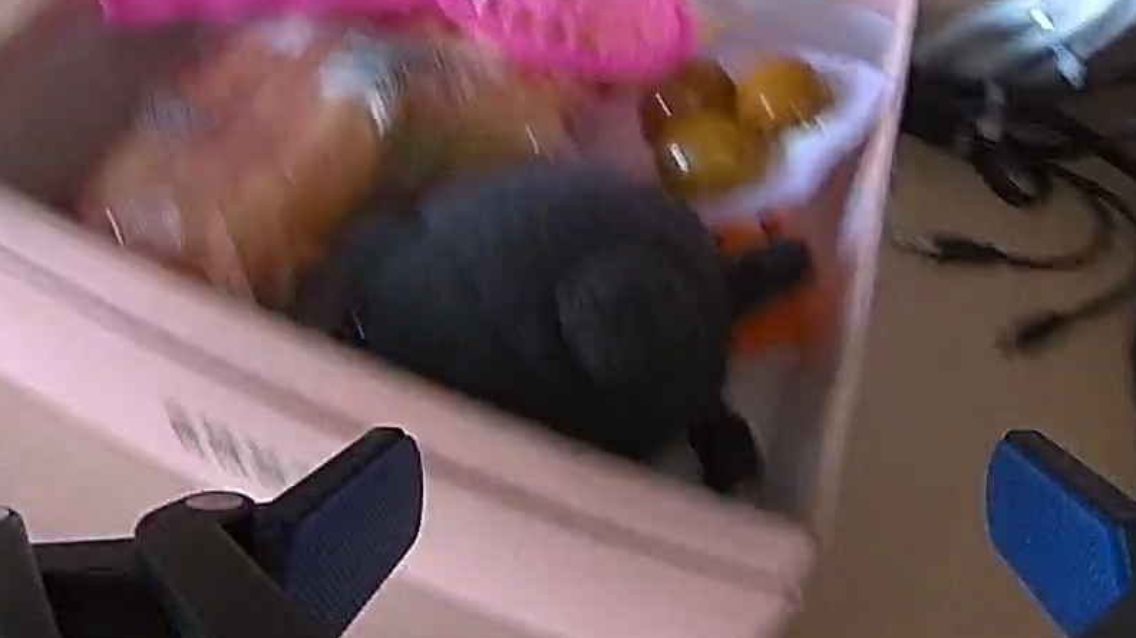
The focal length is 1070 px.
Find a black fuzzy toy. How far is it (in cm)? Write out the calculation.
Position in the image: (541, 313)
Endpoints: (381, 226), (728, 354)
Size in pixels = √((728 - 381)² + (354 - 226)²) = 370 px
True size ≈ 7.1 cm
Depth = focal length × true size / size in pixels = 1070 × 7.1 / 370 = 20.5 cm
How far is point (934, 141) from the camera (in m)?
0.371
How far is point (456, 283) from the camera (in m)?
0.191
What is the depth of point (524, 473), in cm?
17.2
